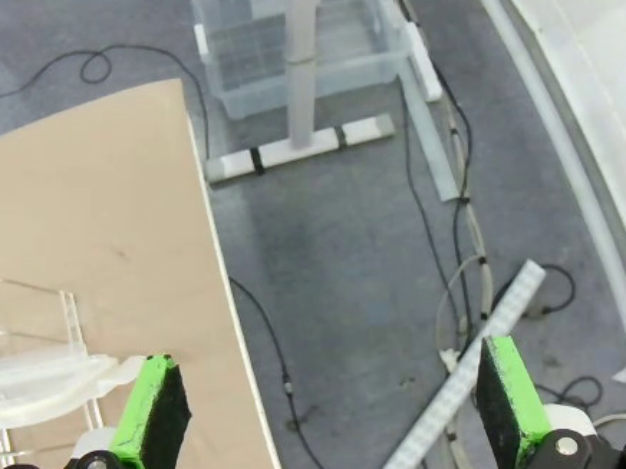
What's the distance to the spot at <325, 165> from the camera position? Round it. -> It's about 60 in away.
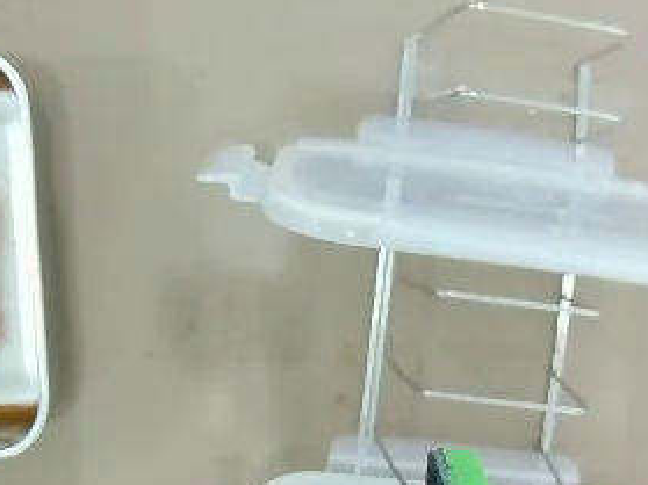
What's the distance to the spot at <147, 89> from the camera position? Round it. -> It's about 16 in away.
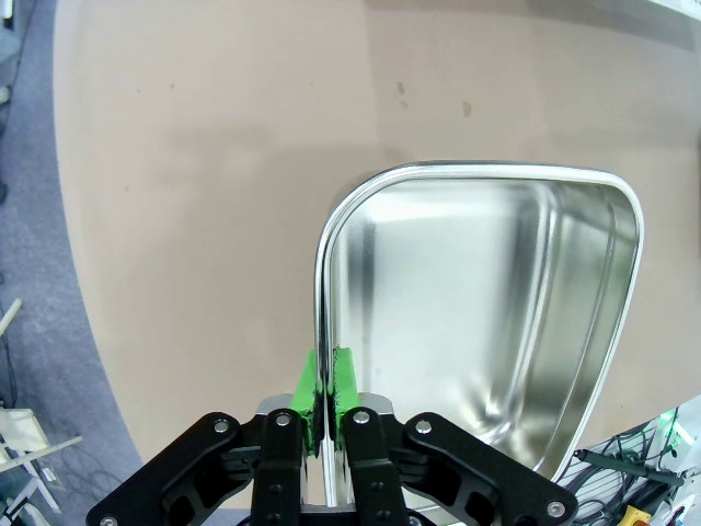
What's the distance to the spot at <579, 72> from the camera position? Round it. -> It's about 12 in away.
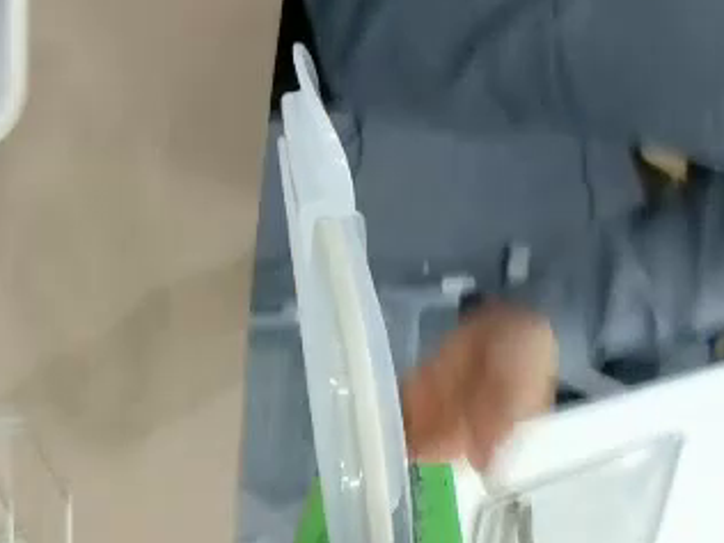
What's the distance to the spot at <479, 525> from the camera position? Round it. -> It's about 32 in away.
